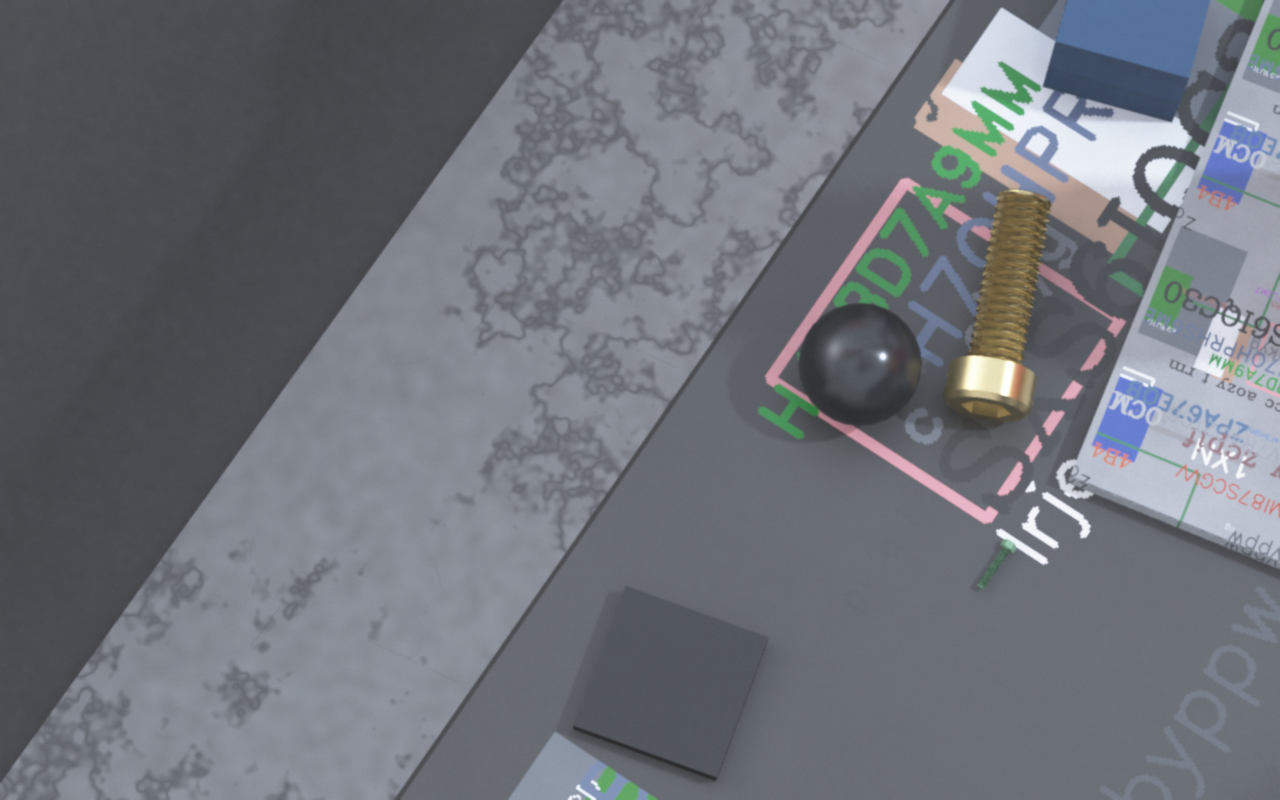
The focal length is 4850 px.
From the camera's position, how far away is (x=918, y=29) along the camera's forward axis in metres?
2.567

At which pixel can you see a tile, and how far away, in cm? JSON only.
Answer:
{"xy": [670, 683], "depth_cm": 166.4}

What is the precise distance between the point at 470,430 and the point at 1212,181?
84.7 centimetres

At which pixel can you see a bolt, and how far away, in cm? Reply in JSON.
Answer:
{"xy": [997, 562], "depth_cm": 168.2}

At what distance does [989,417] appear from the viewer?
169.3 cm

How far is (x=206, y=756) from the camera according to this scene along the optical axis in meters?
2.455

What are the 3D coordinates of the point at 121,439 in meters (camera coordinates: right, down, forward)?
(-0.241, 0.018, 2.253)

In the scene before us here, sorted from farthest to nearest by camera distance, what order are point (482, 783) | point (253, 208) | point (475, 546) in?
point (475, 546) > point (253, 208) > point (482, 783)

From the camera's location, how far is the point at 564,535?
249.0 cm

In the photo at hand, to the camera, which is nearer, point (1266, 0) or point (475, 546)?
point (1266, 0)

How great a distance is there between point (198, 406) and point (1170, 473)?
30.75 inches

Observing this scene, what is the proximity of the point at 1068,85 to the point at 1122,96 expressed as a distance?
2.0cm

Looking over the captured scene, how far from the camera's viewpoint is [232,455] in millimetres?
2490

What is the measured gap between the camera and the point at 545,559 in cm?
248.6

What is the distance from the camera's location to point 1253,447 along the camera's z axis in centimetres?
168.8

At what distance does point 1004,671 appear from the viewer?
5.495 ft

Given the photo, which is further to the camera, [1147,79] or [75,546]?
[75,546]

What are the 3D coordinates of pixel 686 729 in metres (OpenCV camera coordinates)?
(0.016, 0.113, 1.660)

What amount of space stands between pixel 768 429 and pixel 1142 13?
195 millimetres
